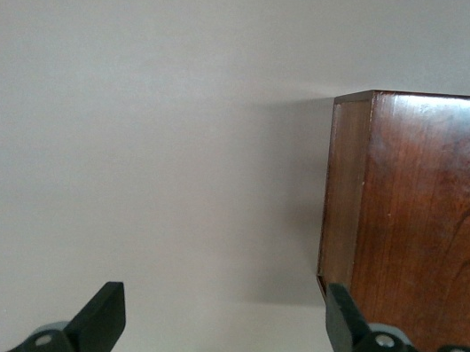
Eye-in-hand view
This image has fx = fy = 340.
> Please say if the wooden box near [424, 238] is on the left or right of the tool.
Right
> What is the depth gap between the gripper fingertips and the wooden box, along the approach direction only?
10.5 inches
